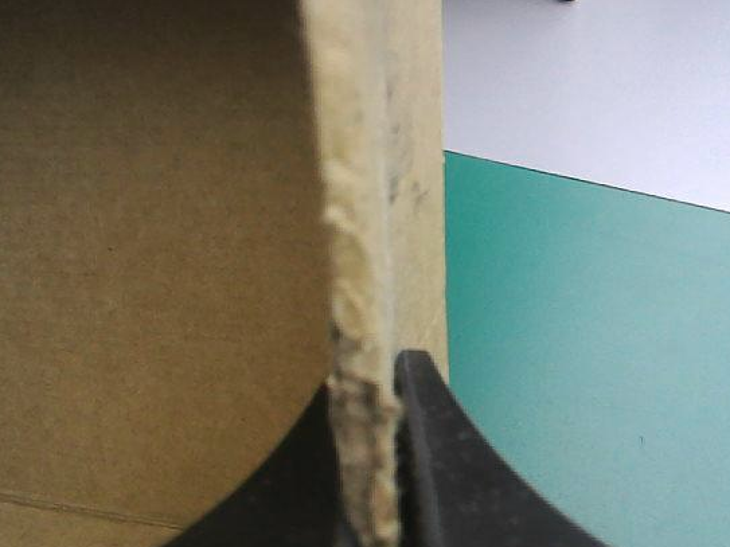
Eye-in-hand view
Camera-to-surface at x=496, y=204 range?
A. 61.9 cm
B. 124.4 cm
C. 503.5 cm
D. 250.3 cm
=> A
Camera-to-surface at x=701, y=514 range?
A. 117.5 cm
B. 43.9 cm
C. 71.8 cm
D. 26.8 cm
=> B
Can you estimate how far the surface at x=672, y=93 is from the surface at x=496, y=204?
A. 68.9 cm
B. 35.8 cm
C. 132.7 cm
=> C
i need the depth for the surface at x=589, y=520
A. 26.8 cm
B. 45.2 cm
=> B
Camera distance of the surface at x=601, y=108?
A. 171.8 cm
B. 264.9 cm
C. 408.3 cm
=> A
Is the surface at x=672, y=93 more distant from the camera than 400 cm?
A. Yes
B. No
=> B
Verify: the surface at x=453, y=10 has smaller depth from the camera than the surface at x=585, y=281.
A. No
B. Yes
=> A
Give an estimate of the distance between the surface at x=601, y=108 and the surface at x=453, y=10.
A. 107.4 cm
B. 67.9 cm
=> B
